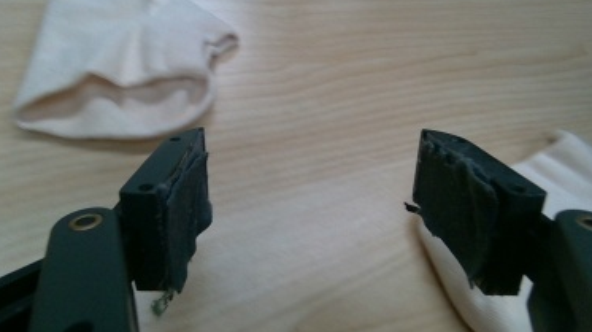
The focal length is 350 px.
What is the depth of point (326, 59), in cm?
21.3
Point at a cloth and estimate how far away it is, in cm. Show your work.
Pixel: (118, 84)
Opposite edges: (39, 34), (215, 94)
Size in pixels = √((215 - 39)² + (94 - 34)²) = 186 px
True size ≈ 8.4 cm
Distance from the camera = focal length · true size / size in pixels = 350 · 8.4 / 186 = 15.8 cm
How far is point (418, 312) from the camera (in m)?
0.129
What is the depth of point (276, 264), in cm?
12.8
